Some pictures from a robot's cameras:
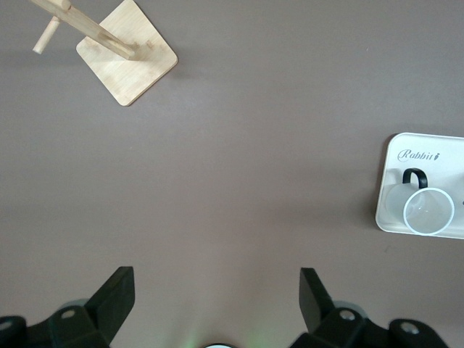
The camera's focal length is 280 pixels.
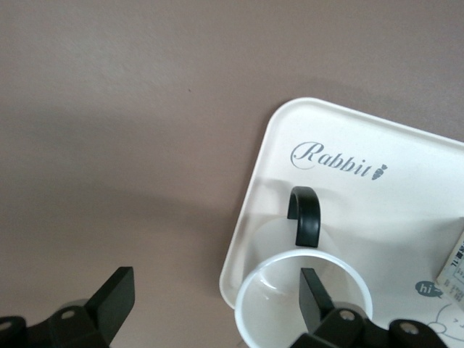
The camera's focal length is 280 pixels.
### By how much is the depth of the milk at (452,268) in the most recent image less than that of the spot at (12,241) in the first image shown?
411 mm

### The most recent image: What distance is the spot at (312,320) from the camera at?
~125 mm

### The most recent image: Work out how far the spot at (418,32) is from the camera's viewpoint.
~233 mm

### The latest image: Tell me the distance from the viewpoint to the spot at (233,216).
~277 mm

